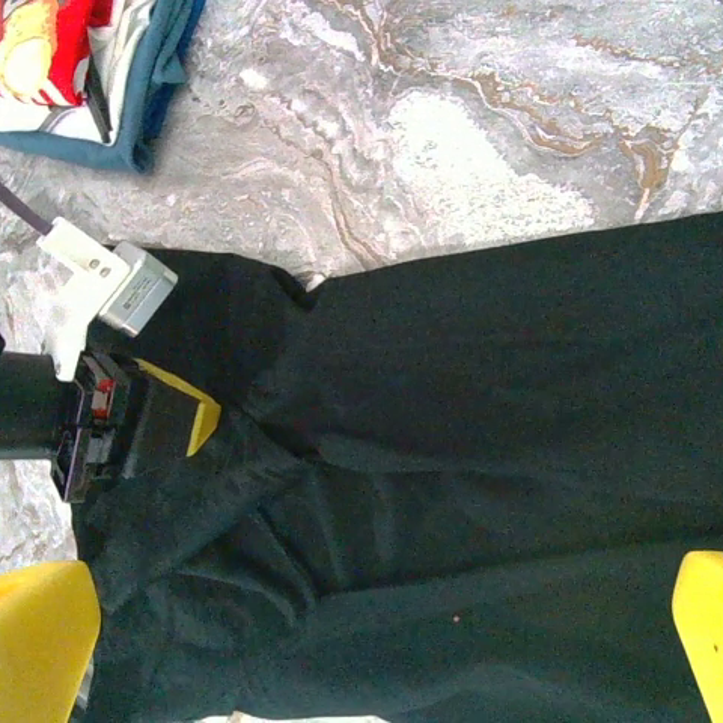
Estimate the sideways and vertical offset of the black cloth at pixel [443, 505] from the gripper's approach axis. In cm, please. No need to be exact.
3 cm to the right; 12 cm down

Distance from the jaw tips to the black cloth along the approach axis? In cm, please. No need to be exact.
roughly 17 cm

